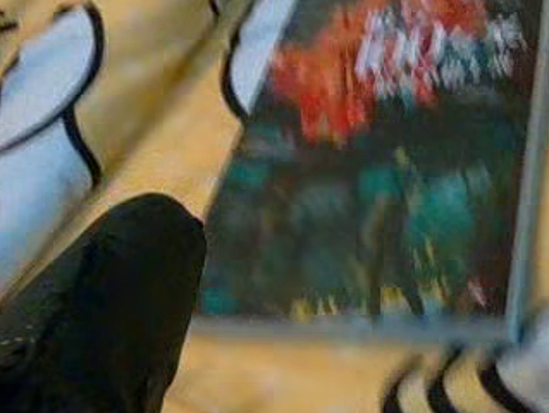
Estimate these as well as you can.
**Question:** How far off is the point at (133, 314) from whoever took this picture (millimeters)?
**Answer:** Around 81 millimeters.

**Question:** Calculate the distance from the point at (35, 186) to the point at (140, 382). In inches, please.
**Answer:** Around 11.0 inches, point to point.

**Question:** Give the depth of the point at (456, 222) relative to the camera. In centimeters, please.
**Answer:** The camera is 23.7 centimeters from the point at (456, 222).

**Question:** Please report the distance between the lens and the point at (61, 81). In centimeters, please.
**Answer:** Maybe 36.2 centimeters.

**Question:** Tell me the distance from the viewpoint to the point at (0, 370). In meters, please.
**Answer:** Approximately 0.065 meters.

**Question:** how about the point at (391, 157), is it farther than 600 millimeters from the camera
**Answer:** No.

